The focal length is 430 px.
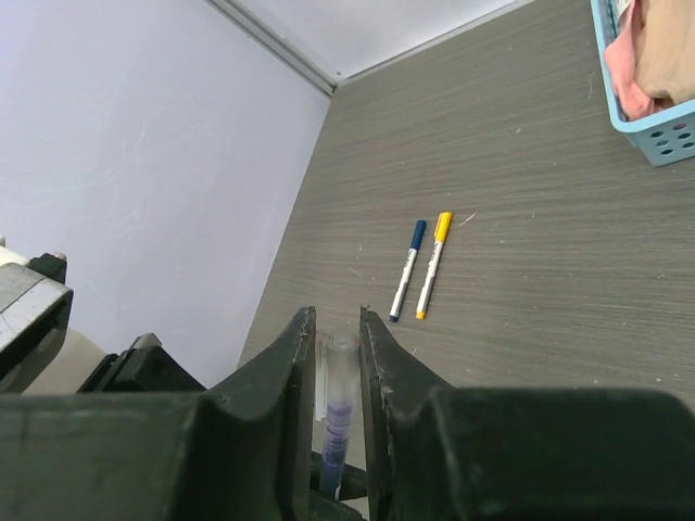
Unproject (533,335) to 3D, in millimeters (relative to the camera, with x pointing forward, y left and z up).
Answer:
(413, -187, -69)

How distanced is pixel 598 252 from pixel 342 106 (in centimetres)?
60.7

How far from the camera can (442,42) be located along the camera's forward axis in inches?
27.26

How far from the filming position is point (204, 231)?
80.8cm

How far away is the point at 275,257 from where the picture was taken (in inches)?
35.25

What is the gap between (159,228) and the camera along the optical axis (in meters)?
0.756

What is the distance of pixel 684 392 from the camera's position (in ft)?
1.033

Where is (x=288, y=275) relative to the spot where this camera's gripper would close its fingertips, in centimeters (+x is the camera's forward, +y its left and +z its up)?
(63.3, 9.6, 0.0)

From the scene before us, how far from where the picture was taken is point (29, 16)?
0.626 meters

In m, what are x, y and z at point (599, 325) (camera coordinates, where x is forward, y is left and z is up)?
(0.373, -0.228, -0.053)

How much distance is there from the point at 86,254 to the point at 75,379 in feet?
1.961

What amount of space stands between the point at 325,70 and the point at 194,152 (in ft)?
1.129

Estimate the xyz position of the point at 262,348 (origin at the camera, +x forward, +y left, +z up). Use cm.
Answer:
(75.9, 14.1, -14.9)

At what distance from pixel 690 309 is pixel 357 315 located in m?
0.375

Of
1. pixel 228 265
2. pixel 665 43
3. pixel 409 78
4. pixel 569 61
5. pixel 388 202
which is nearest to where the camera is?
pixel 665 43

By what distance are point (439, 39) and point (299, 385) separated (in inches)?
29.71

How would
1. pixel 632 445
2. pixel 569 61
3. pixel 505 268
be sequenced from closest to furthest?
pixel 632 445 → pixel 505 268 → pixel 569 61

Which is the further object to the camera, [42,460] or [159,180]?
[159,180]

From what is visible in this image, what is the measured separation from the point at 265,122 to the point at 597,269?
0.693 metres

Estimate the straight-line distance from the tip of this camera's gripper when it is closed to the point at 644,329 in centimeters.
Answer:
32.2

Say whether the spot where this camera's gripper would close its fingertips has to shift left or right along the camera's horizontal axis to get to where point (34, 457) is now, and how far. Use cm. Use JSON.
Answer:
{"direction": "left", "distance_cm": 2.1}

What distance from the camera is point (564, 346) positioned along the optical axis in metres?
0.389

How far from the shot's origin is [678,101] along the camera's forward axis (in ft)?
1.061

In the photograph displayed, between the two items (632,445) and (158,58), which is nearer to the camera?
(632,445)

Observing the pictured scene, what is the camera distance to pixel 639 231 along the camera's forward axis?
377mm

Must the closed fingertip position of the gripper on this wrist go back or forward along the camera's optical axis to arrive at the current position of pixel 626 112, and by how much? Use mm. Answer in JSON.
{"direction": "forward", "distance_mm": 195}
